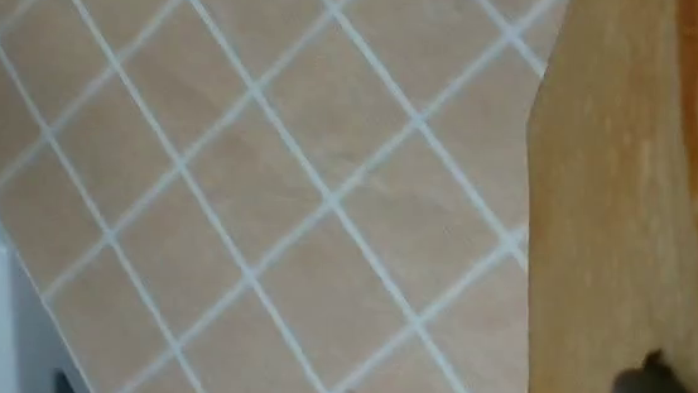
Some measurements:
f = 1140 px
Camera-to-surface at (366, 19) range?
=> 38.9 cm
Depth to the surface at (15, 28), please.
=> 46.1 cm
distance from camera to the surface at (232, 51)?
=> 41.2 cm
